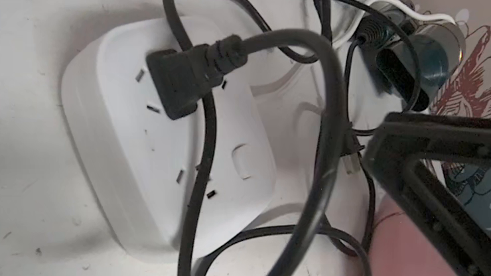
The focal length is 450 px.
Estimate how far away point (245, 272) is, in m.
0.25
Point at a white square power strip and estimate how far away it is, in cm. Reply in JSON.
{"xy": [136, 149], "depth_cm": 17.4}
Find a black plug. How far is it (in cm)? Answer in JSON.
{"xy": [189, 71], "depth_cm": 18.6}
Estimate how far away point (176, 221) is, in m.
0.18
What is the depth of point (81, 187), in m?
0.19
